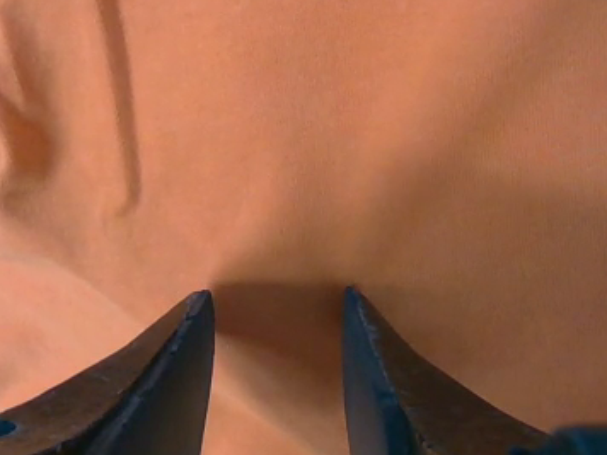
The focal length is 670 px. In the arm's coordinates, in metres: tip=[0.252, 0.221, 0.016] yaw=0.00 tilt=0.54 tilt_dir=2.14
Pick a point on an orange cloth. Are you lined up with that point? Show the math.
Orange cloth: pixel (79, 72)
Going straight down, the gripper lands at: (283, 299)
Gap right in the picture ≈ -0.046 m
Gap up in the picture ≈ 0.049 m
Picture right, in the arm's axes = (cos(yaw), sin(yaw)) = (cos(0.00), sin(0.00)) = (1.000, 0.000)
Picture up, in the arm's axes = (-sin(yaw), cos(yaw)) = (0.000, 1.000)
Move = gap right × picture right + gap up × picture up = -0.046 × (1.000, 0.000) + 0.049 × (0.000, 1.000) = (-0.046, 0.049) m
Goal = tip + move = (0.252, 0.221) + (-0.046, 0.049) = (0.206, 0.270) m
Distance to move = √((-0.046)² + 0.049²) = 0.067 m
Lined up (within 0.02 m)? 0.067 ≥ 0.02, so no
